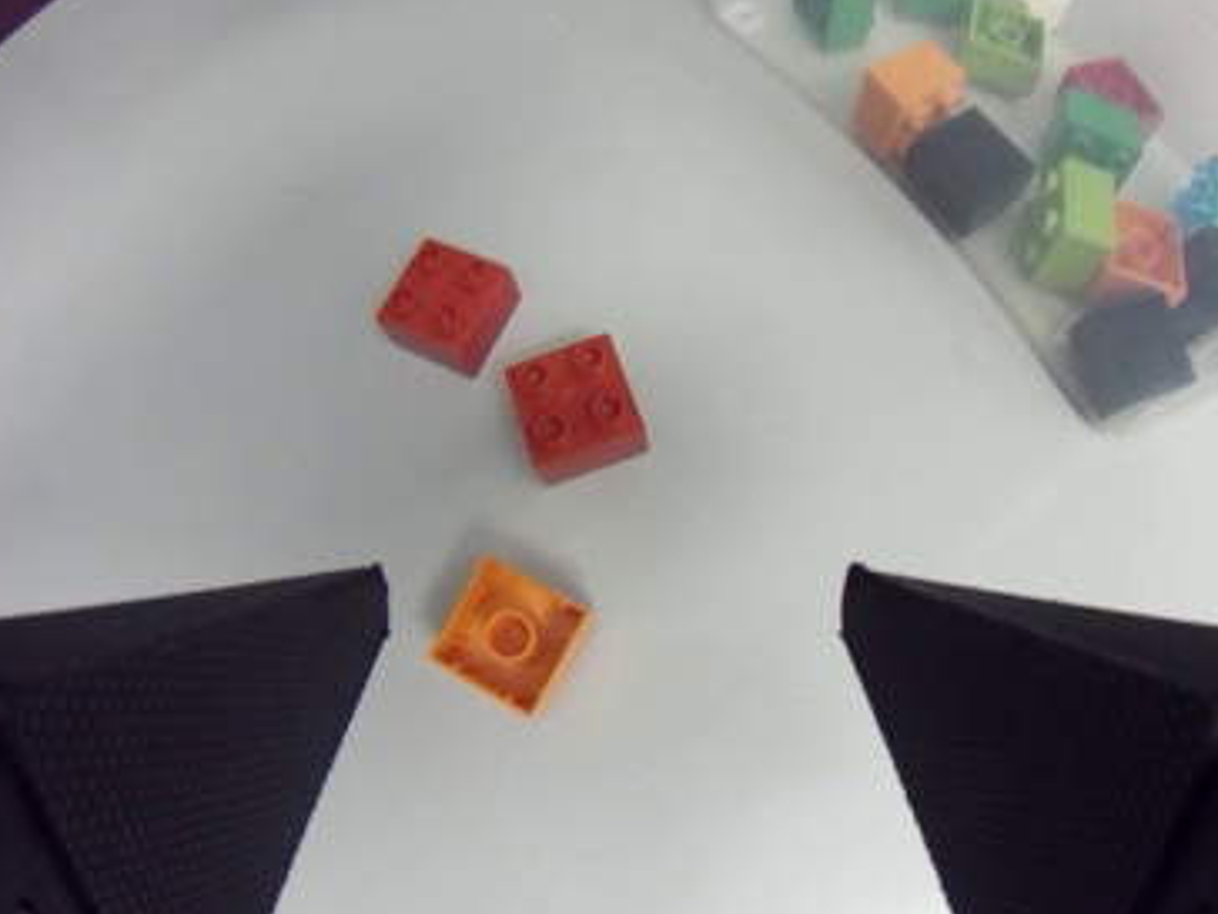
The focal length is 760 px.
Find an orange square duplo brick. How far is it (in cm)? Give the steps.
Position in the image: (513, 631)
Edge pixels: (452, 600), (564, 668)
Apparent size = √((564 - 452)² + (668 - 600)²) = 131 px
Actual size ≈ 3.3 cm
Depth = focal length × actual size / apparent size = 760 × 3.3 / 131 = 19.1 cm
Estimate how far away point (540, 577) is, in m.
0.209
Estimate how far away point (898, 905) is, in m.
0.165
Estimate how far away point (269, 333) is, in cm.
24.6
